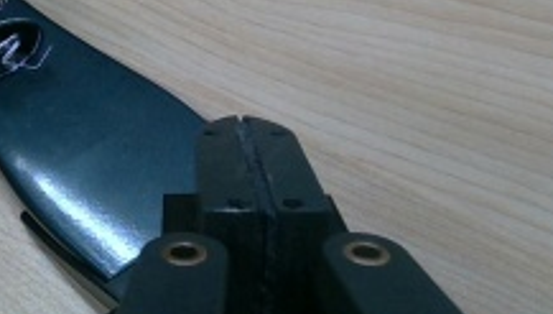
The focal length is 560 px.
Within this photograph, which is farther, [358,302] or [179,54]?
[179,54]

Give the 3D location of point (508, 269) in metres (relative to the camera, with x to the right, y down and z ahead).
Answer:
(0.050, 0.024, 0.132)

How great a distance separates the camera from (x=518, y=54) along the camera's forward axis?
6.70 inches

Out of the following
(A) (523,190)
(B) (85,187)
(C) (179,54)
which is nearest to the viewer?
(B) (85,187)

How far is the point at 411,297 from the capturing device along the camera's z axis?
0.215 feet

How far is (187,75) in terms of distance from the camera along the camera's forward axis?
0.17 meters

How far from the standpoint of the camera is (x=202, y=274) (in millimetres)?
67

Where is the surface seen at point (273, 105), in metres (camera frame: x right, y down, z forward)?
(-0.001, -0.015, 0.161)

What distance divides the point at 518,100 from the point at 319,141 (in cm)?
5.5

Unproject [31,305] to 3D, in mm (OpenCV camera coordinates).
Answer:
(-58, 35, 126)

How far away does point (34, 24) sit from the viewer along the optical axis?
6.36 inches

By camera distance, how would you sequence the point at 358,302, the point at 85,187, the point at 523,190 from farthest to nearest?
the point at 523,190 → the point at 85,187 → the point at 358,302

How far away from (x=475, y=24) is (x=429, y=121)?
0.04 m

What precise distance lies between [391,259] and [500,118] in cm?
9.8

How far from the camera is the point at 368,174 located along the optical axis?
5.78 inches

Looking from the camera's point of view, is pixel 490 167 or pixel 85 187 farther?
pixel 490 167

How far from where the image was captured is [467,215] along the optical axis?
0.14m

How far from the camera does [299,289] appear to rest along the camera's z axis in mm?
80

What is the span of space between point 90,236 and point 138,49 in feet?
0.27

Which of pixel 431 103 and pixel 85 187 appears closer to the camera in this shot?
pixel 85 187

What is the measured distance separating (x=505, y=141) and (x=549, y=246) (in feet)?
0.10

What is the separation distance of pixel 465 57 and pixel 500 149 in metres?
0.03

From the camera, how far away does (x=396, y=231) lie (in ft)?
0.45
